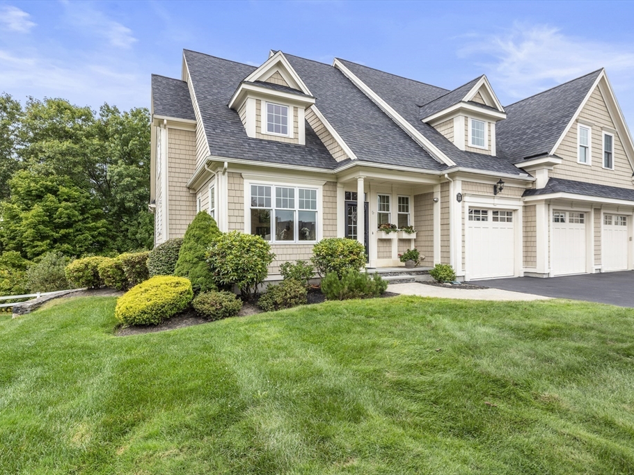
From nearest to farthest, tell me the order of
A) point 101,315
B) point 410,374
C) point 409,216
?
point 410,374
point 101,315
point 409,216

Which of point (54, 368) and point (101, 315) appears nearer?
point (54, 368)

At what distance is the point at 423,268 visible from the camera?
11.6 meters

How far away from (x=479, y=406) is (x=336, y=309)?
3378 mm

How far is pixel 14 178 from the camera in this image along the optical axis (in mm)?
19698

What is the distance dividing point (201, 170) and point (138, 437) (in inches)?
320

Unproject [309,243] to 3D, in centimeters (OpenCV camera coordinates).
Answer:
(-25, 19, 991)

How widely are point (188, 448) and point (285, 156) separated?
8248 mm

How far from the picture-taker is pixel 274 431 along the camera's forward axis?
2.67m

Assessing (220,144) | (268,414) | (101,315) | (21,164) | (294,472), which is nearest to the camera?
(294,472)

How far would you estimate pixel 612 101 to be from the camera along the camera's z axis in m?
14.6

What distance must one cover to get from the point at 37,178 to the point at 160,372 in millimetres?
23670

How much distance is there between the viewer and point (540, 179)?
12.4 metres

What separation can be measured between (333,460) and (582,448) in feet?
6.30

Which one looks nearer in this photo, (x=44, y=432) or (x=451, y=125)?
(x=44, y=432)

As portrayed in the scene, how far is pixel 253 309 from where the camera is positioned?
7.24 metres

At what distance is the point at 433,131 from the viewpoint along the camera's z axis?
42.7 feet

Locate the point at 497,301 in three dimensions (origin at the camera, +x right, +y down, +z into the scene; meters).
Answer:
(3.96, 1.41, 7.34)

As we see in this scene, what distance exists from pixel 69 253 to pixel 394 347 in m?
23.1

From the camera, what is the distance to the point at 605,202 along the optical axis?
13171mm

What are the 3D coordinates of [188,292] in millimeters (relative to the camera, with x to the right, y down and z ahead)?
(-2710, 1159, 6736)

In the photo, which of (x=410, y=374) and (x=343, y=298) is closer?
(x=410, y=374)

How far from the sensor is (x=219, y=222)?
28.9 ft
